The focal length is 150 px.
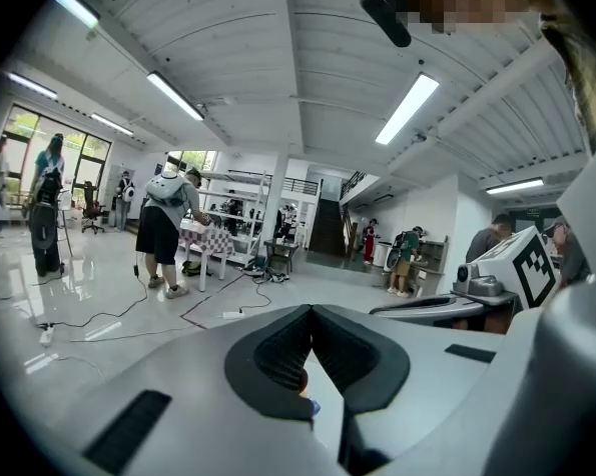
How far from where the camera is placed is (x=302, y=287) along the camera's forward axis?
102.74 inches

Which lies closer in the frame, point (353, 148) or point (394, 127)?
point (394, 127)

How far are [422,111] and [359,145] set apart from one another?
1.409 m

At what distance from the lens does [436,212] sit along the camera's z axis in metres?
2.615

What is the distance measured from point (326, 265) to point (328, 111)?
300.0cm

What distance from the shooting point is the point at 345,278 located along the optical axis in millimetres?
3298

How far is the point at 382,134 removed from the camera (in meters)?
1.556

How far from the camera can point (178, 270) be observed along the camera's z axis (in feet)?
6.888

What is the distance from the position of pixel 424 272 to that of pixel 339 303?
186.1 cm

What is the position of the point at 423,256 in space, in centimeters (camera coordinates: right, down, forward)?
(282.6, 44.7, 280.4)

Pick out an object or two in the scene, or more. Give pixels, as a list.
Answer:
- backpack [167,188]

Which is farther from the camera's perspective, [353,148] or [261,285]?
[353,148]

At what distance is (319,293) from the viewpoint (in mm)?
2485

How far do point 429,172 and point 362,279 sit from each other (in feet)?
9.643

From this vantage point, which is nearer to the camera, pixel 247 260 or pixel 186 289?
pixel 186 289

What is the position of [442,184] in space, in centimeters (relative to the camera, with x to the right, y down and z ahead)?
(322.8, -119.4, 245.5)

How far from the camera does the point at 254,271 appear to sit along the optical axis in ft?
8.727

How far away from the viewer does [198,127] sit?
8.606ft
